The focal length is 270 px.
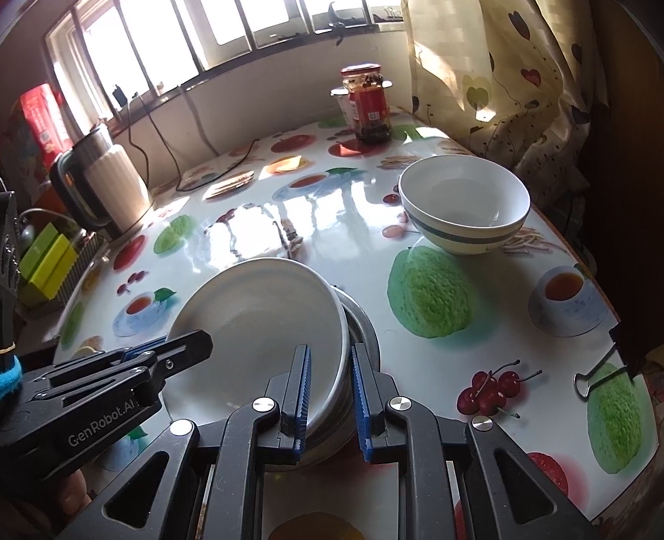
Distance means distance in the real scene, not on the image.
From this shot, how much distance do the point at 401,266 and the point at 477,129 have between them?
1.428ft

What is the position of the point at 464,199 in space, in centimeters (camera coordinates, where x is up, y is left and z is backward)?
(6.5, -12.2, -22.1)

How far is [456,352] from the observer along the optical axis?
166 millimetres

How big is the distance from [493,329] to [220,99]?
0.696 metres

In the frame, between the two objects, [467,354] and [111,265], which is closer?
[467,354]

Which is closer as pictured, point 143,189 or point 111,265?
point 111,265

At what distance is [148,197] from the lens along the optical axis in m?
0.460

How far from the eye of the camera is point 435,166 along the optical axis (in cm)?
22.5

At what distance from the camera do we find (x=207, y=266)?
29.3 centimetres

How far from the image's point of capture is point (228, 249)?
0.304m

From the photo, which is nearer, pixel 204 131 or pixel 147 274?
pixel 147 274

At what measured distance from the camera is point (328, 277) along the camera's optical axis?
0.238 meters

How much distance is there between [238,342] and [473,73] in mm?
559

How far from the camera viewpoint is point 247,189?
0.400 m

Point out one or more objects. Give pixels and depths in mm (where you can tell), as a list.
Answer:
- blue-grey band (460, 238)
- metal dish (364, 330): 149 mm
- red-labelled jar (368, 107): 364 mm
- binder clip (597, 373)
- white deep plate (257, 317): 164 mm
- electric kettle (104, 186): 351 mm

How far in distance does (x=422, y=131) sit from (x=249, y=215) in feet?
1.081

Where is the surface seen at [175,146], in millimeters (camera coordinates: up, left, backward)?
(335, 414, -574)

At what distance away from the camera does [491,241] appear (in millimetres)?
163
